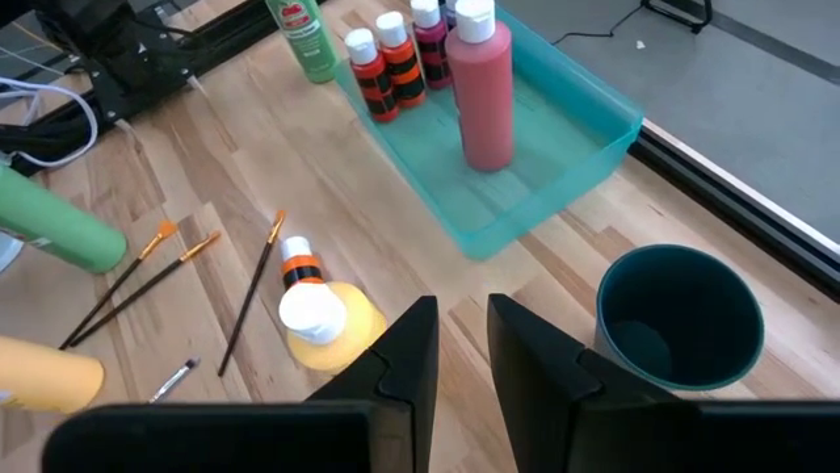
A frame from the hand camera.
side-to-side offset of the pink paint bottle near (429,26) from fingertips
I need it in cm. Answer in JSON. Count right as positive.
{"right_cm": -1.1}
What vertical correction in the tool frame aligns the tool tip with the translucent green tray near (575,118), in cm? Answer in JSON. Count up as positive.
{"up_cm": 1.7}
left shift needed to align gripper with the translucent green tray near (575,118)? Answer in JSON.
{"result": false}
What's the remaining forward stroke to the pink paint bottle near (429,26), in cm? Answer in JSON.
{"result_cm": 37.4}
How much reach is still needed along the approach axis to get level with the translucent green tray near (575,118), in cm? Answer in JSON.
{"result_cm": 34.0}
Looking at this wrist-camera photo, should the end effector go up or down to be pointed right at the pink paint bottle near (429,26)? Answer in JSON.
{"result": "up"}
